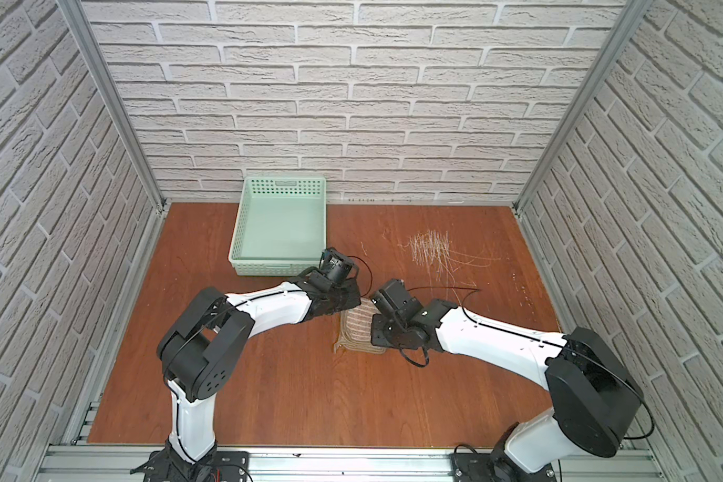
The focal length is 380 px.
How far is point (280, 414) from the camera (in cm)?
83.1
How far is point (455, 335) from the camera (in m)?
0.589
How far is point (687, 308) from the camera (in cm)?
69.8
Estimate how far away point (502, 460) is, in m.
0.669
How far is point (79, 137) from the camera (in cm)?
86.1
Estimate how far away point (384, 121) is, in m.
1.047
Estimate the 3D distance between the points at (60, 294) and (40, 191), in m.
0.222
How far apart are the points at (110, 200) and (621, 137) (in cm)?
124.0
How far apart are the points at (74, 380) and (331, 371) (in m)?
0.584
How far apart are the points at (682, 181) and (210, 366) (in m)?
0.884
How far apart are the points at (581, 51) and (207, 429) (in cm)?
113.4
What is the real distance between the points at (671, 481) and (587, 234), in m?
0.535
